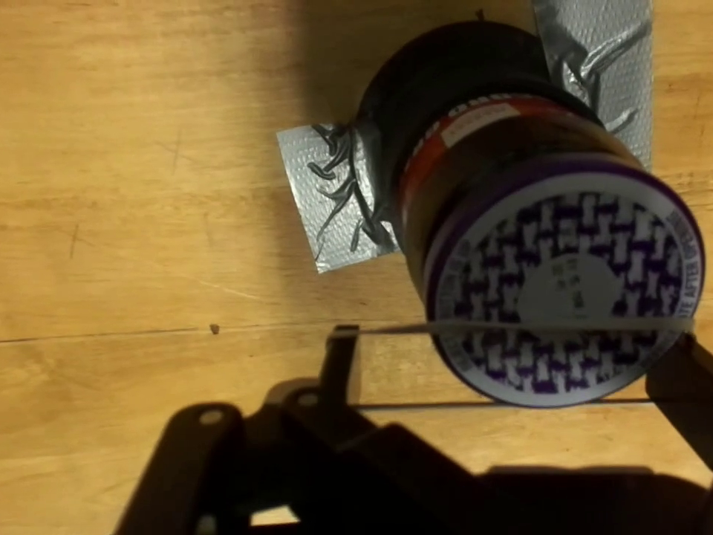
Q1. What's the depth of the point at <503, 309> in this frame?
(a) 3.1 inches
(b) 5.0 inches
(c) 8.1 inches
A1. b

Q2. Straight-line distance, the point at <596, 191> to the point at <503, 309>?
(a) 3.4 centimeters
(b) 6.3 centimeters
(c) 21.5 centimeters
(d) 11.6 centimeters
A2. a

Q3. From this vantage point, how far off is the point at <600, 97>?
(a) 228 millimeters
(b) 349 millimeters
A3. a

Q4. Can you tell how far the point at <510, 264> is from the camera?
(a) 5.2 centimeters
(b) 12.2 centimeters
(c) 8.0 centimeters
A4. b

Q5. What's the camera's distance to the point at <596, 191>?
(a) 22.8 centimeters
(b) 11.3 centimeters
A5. b

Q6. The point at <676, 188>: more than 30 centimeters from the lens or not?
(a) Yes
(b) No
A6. b

